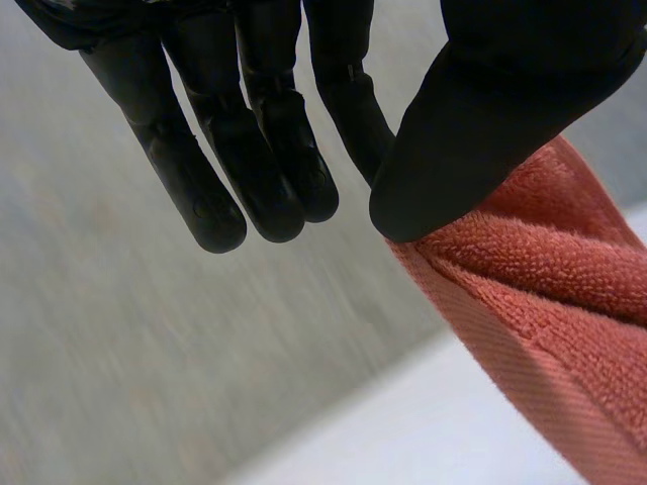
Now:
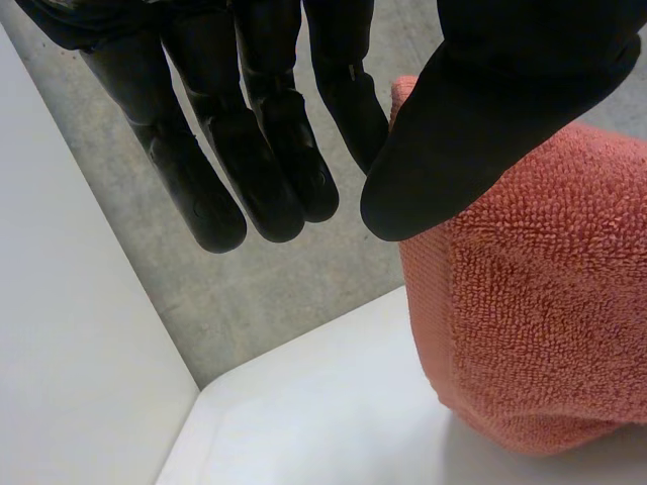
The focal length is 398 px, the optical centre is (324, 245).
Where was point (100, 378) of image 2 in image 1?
out of view
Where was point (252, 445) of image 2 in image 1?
out of view
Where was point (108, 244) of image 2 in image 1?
out of view
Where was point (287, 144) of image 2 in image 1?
moved
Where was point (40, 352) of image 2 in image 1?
out of view
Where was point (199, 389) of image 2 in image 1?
out of view
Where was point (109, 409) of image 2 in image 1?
out of view
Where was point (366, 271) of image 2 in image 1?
[232, 436]
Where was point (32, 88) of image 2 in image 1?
out of view
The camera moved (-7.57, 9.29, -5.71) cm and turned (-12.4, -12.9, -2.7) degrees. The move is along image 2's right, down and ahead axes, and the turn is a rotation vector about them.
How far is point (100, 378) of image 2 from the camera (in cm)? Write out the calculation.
Match in image 1: out of view, so can't triangulate
Depth ~ 43.5 cm
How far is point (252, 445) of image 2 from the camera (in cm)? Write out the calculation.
Match in image 1: out of view, so can't triangulate
Depth ~ 39.6 cm
